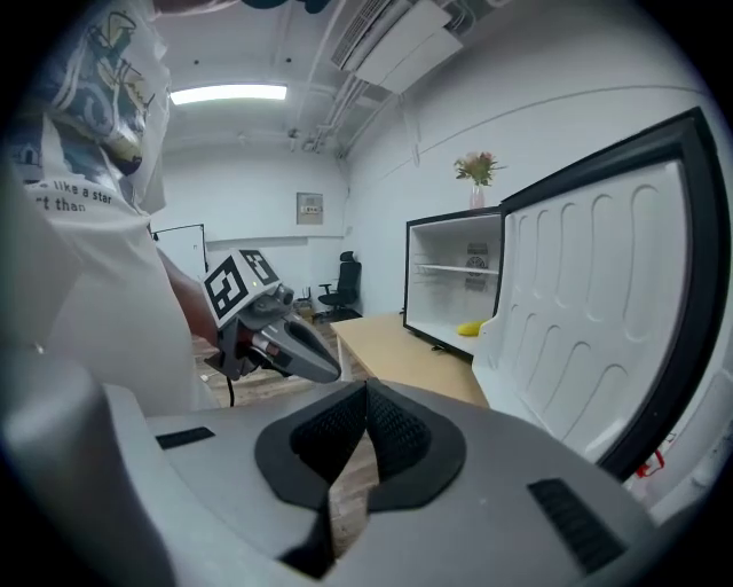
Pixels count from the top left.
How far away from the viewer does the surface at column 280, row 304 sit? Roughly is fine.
0.2 m
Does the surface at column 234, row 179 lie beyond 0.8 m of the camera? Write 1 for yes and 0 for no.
1
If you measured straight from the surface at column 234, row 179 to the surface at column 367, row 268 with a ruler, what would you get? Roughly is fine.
2.5 m
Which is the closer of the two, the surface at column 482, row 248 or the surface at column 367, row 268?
the surface at column 482, row 248
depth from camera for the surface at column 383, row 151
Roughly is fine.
1.9 m
